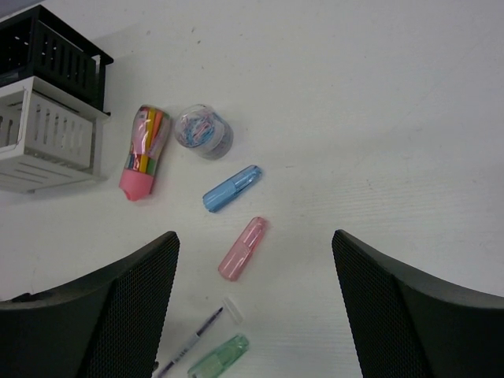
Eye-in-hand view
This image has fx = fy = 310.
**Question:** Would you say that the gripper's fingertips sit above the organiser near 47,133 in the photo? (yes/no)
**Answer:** No

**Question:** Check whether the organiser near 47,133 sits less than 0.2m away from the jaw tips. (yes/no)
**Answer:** No

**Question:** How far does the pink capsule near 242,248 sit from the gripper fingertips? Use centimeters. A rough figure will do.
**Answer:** About 23cm

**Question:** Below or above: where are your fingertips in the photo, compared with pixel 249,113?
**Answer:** Below

